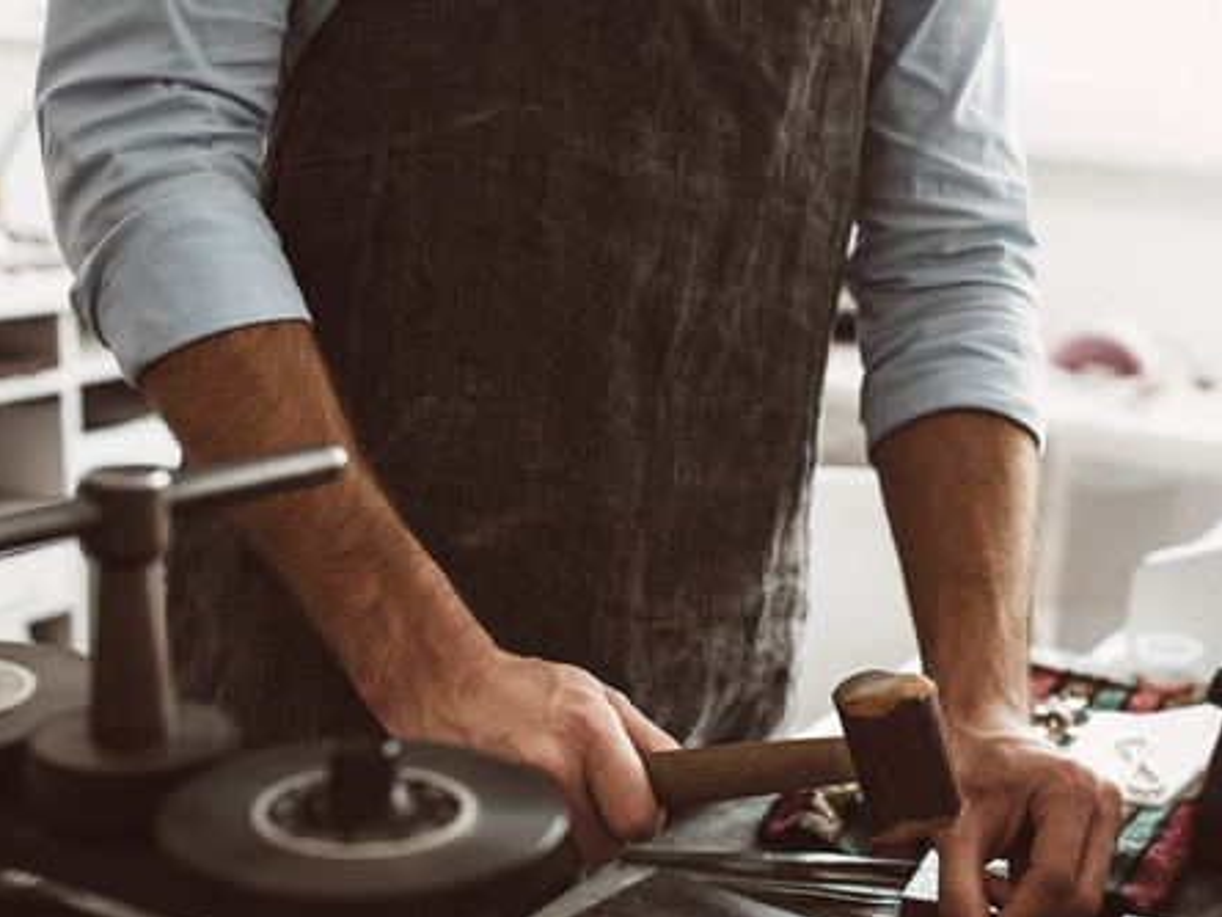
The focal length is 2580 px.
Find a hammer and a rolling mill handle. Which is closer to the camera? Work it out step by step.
Hammer: at (860, 755), depth ≈ 120.5 cm
Rolling mill handle: at (86, 513), depth ≈ 85.5 cm
Comparison: 85.5 < 120.5
Closer to the camera: rolling mill handle
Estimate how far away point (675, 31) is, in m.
1.59
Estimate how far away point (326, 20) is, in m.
1.55
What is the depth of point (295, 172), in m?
1.59
